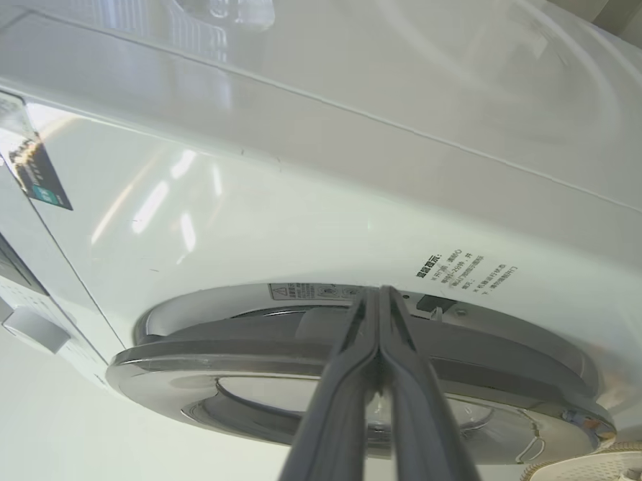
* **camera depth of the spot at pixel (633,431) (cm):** 34.7
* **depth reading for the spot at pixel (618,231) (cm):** 17.2
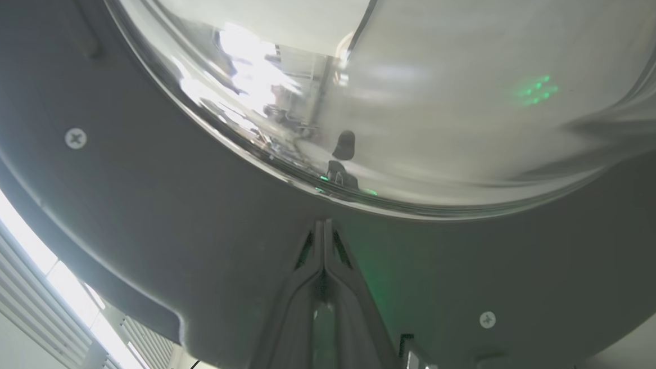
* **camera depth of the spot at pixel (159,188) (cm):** 9.6
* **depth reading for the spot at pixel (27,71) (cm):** 8.4
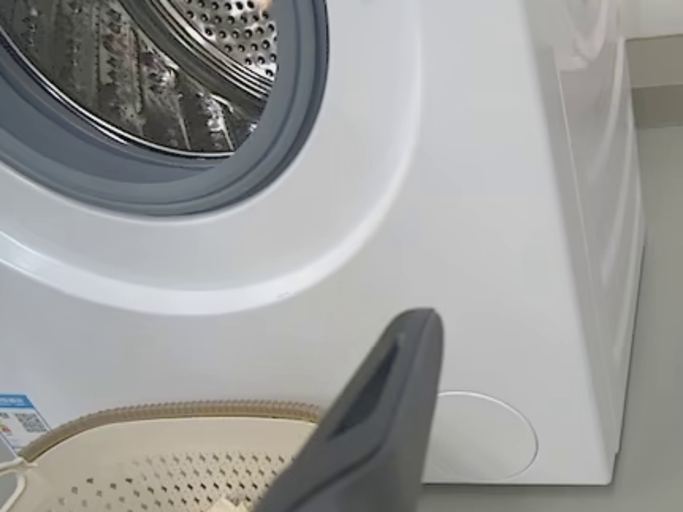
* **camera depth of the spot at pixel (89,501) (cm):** 72.0
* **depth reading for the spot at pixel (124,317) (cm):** 67.1
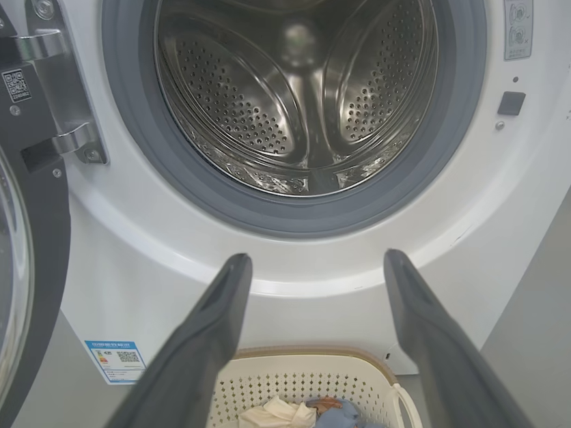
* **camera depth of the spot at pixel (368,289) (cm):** 40.8
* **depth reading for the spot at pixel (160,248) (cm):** 39.2
